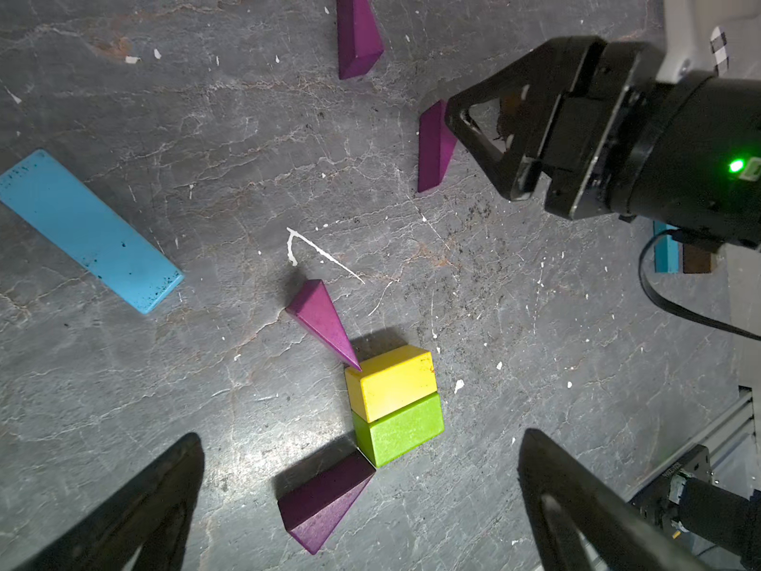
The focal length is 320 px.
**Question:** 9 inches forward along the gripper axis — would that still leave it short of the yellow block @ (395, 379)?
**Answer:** no

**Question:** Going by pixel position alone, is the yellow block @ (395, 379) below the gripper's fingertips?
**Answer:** No.

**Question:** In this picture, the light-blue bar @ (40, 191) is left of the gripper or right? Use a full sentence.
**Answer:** To line up with the light-blue bar @ (40, 191), the gripper must shift left.

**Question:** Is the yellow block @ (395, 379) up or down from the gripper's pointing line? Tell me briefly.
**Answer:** Move the gripper down.

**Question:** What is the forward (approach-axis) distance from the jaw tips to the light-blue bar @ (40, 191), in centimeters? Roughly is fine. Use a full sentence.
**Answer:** The forward offset of the light-blue bar @ (40, 191) from the gripper's fingertips along the gripper's axis is 9 centimeters.

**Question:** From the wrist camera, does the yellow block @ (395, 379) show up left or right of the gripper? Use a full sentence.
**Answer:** The side of the gripper that the yellow block @ (395, 379) is on is the right.

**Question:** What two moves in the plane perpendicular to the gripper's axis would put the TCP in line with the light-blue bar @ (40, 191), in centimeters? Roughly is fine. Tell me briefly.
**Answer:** Shift 16 centimeters to the left and 5 centimeters up.

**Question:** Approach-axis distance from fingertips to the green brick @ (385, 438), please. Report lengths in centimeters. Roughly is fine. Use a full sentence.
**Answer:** In the gripper's forward direction, the gap from the tips to the green brick @ (385, 438) measures 8 centimeters.

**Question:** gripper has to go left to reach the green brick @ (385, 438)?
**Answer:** no

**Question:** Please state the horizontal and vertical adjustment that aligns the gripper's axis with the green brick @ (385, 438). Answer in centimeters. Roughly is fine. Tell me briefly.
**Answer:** Move 2 centimeters to the right and 10 centimeters down.

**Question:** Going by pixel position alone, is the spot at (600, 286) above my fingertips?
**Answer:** Yes.

